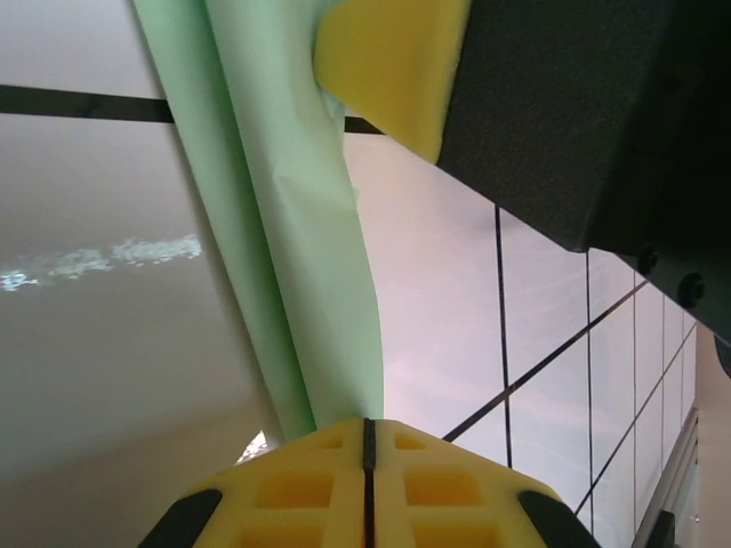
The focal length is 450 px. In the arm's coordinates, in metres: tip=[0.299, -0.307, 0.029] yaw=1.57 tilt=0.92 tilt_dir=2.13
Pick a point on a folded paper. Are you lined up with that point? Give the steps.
Folded paper: at (297, 251)
Spot straight below the gripper: (319, 423)
Gap right in the picture ≈ -0.011 m
Gap up in the picture ≈ 0.040 m
Picture right, in the arm's axes = (cos(yaw), sin(yaw)) = (cos(1.57), sin(1.57)) = (0.001, 1.000)
Picture up, in the arm's axes = (-sin(yaw), cos(yaw)) = (-1.000, 0.001)
Move = gap right × picture right + gap up × picture up = -0.011 × (0.001, 1.000) + 0.040 × (-1.000, 0.001) = (-0.040, -0.011) m
Target = tip + move = (0.299, -0.307) + (-0.040, -0.011) = (0.259, -0.318) m
Distance to move = √((-0.040)² + (-0.011)²) = 0.041 m
Lined up (within 0.02 m)? 0.041 ≥ 0.02, so no
